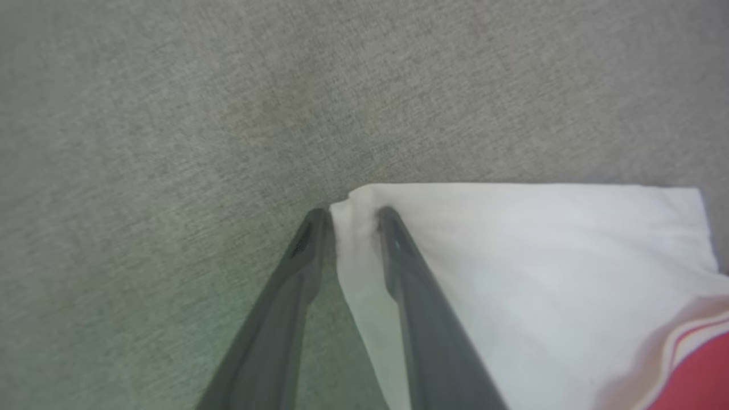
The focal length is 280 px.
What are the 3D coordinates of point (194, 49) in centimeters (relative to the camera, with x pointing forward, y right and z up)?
(7.9, -4.9, 4.2)

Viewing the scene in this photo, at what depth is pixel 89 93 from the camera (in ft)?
0.254

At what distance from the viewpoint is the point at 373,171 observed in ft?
0.277

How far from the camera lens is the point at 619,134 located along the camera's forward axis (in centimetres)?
9.0

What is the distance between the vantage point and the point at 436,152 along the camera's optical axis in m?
0.085

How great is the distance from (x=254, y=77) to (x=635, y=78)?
4.87 inches

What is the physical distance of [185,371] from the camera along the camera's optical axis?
0.275 feet

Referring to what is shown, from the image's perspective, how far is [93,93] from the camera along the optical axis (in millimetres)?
77

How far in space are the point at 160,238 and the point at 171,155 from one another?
2.5 centimetres

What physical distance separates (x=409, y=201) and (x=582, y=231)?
0.062m

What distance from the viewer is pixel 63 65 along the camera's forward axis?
0.252ft

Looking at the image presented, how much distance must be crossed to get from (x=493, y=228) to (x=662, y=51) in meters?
0.086

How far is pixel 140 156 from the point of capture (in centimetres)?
7.9

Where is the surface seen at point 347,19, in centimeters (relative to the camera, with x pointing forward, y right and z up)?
(8.1, -0.5, 5.2)

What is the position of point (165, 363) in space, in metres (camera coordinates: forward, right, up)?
(0.083, -0.062, -0.052)

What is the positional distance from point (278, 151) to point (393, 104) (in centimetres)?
3.7

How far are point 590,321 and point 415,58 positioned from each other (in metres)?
0.107

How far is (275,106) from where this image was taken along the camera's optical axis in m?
0.081
